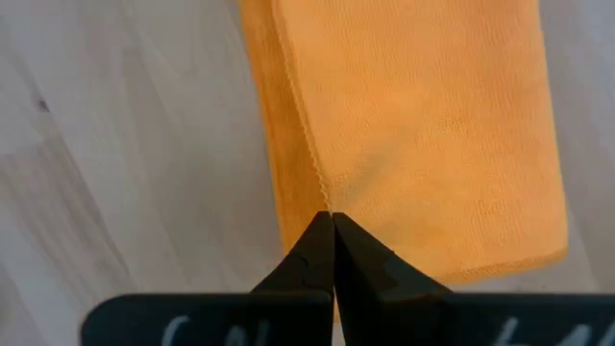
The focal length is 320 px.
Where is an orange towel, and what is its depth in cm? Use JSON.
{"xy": [402, 83], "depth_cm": 15.4}
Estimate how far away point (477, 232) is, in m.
0.16
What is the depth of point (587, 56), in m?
0.18
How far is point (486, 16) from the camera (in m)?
0.16
